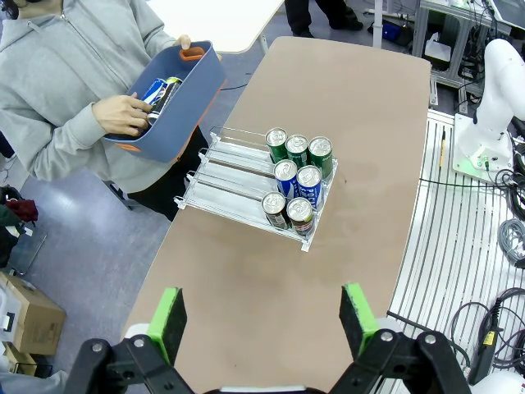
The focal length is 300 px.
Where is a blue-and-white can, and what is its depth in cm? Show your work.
Position in the image: (308, 176)
Edges: (299, 188), (321, 186)
Apparent span = sqrt((321 - 299)^2 + (188 - 186)^2) = 22 px
Real span ≈ 4.7 cm
Distance = focal length * real span / apparent span = 300 * 4.7 / 22 = 64.1 cm
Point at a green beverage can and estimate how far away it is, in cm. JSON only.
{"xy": [298, 143], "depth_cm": 64.3}
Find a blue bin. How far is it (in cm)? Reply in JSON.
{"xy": [198, 66], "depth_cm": 57.3}
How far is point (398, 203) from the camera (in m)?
0.683
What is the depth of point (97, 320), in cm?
163.4
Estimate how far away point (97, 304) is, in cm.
168.2
